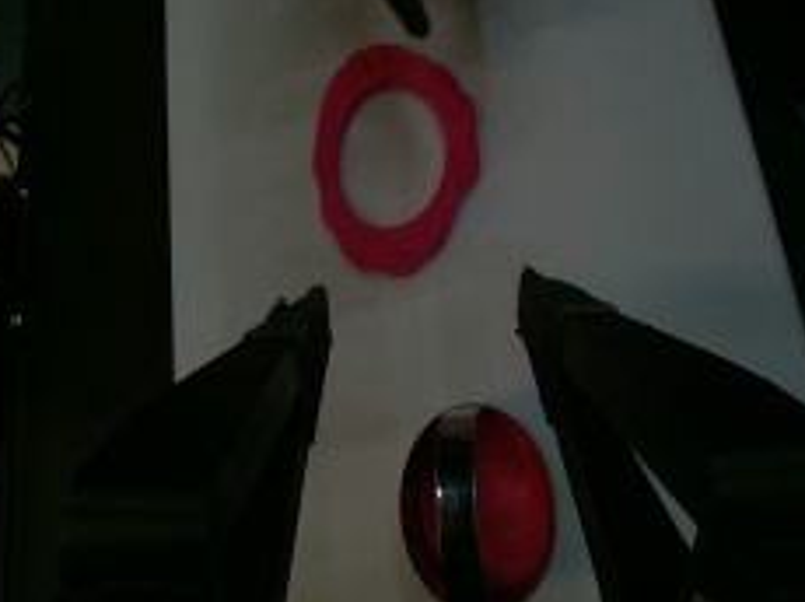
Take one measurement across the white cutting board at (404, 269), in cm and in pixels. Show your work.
Physical size ≈ 25.2 cm
Edges: (177, 333), (757, 170)
Apparent size = √((757 - 177)² + (333 - 170)²) = 602 px
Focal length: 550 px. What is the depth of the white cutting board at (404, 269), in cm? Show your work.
Depth = focal length × physical size / apparent size = 550 × 25.2 / 602 = 23.0 cm
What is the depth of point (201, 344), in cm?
25.6
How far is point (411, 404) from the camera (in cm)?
22.3
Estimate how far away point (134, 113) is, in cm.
29.5
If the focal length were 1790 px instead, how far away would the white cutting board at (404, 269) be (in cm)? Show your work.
Depth = focal length × physical size / apparent size = 1790 × 25.2 / 602 = 74.9 cm
